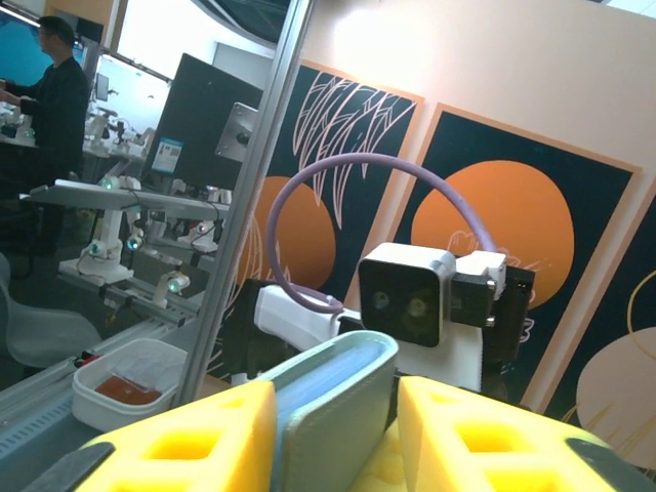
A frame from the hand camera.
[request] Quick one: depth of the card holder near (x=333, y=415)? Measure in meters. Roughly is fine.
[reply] The distance between the camera and the card holder near (x=333, y=415) comes out to 0.11 m.
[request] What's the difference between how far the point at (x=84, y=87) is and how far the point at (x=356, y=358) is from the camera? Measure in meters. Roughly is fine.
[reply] The difference in camera distance, the point at (x=84, y=87) minus the point at (x=356, y=358), is 2.90 m.
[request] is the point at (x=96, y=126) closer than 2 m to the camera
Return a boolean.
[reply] False
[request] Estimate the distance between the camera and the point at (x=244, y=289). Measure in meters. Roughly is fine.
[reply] From where the picture was taken, the point at (x=244, y=289) is about 0.51 m away.
